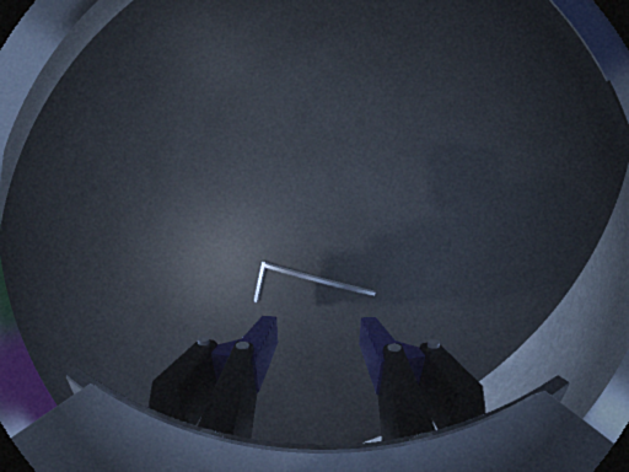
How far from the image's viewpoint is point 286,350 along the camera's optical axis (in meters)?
0.15

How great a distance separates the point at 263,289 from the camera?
0.483ft

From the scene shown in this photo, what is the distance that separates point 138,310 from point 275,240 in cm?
15.0

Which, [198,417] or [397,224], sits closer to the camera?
[198,417]

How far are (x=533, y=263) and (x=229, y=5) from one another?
0.39m

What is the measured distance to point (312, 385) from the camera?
0.15 meters

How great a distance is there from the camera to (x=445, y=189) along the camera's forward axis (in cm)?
13.8

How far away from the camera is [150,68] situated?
14.3 cm

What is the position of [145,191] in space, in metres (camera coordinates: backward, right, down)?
(-0.149, -0.139, -0.037)

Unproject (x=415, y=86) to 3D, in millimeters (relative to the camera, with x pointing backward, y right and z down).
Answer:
(-135, 77, -114)

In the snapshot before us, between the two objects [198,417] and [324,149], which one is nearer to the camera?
[198,417]

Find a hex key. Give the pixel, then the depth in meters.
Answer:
(304, 277), 0.142 meters

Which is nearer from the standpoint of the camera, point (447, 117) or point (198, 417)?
point (198, 417)

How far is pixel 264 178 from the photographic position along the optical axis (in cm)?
14.4

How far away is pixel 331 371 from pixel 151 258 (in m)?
0.17

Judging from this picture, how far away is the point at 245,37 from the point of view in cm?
13.8

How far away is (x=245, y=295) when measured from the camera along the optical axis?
148 millimetres

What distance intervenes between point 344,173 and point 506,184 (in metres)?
0.14
